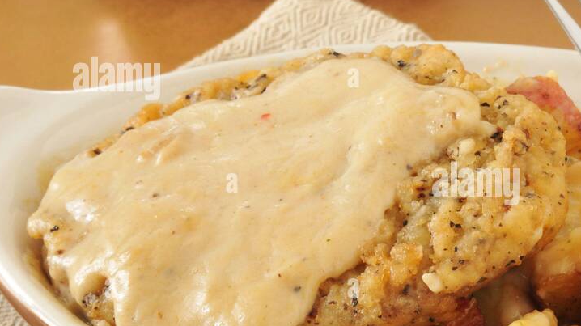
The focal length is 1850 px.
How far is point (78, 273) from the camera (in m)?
0.35
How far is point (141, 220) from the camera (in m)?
0.35
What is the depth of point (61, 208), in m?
0.37
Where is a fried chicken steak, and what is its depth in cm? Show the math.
Location: (394, 256)
Opposite edges: (57, 289), (562, 188)
Apparent size = sqrt((562 - 57)^2 + (289 - 188)^2) = 515 px
Actual size: about 9.6 cm
Depth = focal length * actual size / apparent size = 1850 * 9.6 / 515 = 34.5 cm
